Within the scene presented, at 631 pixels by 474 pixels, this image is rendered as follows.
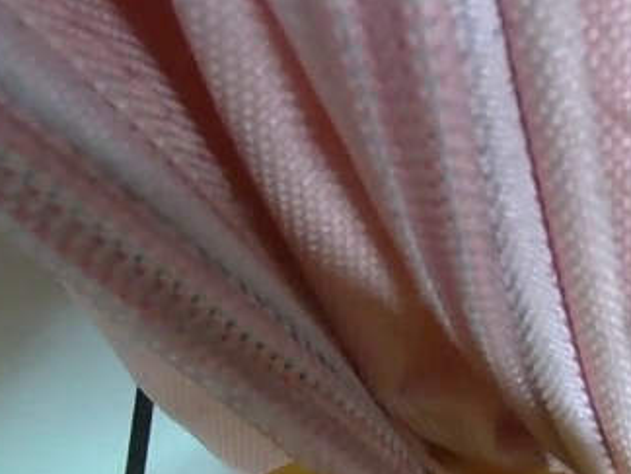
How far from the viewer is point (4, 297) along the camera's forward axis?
0.361ft

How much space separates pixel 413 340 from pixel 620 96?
0.029 meters

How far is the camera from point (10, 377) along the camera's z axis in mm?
112

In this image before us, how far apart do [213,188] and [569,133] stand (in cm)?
3.0

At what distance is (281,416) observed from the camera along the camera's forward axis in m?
0.069

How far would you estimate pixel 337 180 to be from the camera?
0.215 ft

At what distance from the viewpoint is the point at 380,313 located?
71mm

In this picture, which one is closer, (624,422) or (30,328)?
(624,422)

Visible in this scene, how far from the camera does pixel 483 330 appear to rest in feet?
0.223

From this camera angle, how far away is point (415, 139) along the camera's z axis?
6.0cm

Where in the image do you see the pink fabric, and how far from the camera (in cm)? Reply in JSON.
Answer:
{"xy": [448, 430], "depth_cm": 7.4}

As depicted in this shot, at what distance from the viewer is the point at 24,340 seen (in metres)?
0.113

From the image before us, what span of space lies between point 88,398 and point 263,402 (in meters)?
0.062

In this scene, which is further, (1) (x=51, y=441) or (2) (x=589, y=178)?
(1) (x=51, y=441)

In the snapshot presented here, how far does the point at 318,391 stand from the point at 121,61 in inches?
1.27

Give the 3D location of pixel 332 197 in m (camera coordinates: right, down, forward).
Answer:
(0.002, -0.003, 0.066)

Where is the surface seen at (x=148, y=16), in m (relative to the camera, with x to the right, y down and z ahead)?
(-0.013, -0.018, 0.063)
